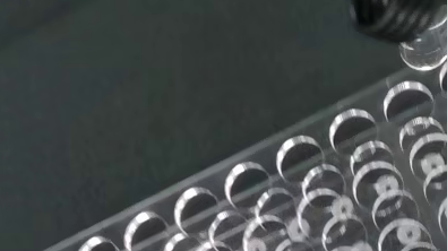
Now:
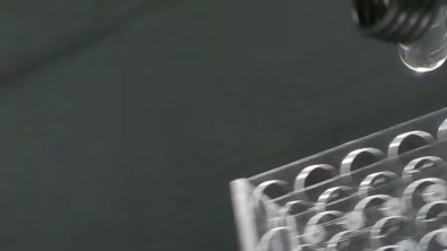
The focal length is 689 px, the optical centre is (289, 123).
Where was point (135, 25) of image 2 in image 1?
out of view
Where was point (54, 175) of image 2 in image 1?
out of view
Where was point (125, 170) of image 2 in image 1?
out of view
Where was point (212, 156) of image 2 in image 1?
out of view
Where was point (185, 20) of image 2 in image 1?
out of view
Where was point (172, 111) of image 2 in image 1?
out of view
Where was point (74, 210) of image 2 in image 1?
out of view
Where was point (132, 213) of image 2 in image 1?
out of view
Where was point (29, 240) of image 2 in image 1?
out of view
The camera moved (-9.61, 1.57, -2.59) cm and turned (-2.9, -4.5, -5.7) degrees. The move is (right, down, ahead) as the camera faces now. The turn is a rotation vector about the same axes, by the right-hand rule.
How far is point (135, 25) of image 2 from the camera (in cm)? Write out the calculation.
In image 1: out of view, so can't triangulate
Estimated depth ≈ 50.4 cm
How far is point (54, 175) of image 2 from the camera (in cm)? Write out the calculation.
In image 1: out of view, so can't triangulate
Estimated depth ≈ 47.5 cm
